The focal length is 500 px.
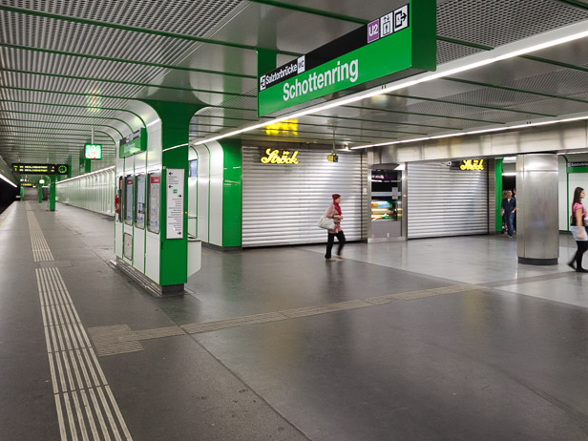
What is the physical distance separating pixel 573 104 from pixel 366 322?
564 cm

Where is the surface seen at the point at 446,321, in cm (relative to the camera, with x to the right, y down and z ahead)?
(199, 127, 629)

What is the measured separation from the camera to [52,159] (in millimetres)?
29388

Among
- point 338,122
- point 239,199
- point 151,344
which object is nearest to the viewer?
point 151,344

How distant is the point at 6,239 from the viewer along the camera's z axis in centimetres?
1943

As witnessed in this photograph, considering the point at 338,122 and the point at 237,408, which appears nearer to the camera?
the point at 237,408

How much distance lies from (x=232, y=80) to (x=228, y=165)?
8365mm

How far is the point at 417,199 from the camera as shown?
18007 mm

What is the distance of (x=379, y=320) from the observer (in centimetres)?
650

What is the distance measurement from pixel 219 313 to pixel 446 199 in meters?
13.4

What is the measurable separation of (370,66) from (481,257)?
1069 centimetres

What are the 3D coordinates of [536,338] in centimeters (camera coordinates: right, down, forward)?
(276, 132, 540)

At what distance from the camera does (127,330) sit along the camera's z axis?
648 cm

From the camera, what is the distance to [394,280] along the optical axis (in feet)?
30.9

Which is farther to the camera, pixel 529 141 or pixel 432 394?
pixel 529 141

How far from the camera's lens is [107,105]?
925cm

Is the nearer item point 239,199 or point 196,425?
point 196,425

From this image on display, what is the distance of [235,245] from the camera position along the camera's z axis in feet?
49.7

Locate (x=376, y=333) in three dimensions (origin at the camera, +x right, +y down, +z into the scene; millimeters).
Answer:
(1010, 1303, 5885)

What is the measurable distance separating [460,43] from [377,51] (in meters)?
2.19

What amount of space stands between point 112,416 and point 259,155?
12104 mm

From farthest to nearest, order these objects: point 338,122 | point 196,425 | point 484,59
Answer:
1. point 338,122
2. point 484,59
3. point 196,425

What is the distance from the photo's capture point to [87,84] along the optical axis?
739cm
